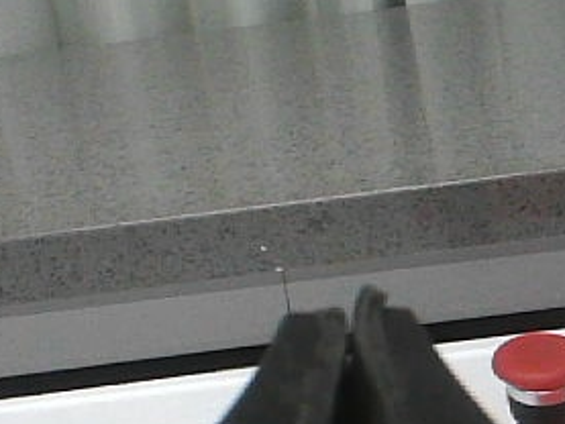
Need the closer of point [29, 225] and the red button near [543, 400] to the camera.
red button near [543, 400]

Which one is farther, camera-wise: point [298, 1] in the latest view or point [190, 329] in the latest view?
point [298, 1] in the latest view

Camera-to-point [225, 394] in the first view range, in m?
0.572

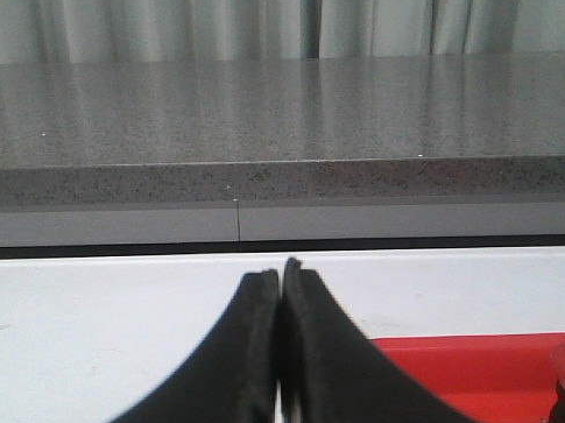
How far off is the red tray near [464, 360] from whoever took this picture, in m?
0.387

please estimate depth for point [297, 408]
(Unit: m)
0.089

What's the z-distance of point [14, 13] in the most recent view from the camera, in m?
1.120

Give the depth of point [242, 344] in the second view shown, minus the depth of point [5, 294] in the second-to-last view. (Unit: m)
-0.496

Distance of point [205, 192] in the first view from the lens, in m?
0.602

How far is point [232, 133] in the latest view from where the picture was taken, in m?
0.646

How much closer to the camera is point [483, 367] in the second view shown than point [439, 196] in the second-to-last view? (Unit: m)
0.162

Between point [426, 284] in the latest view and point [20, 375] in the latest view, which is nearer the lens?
point [20, 375] in the latest view

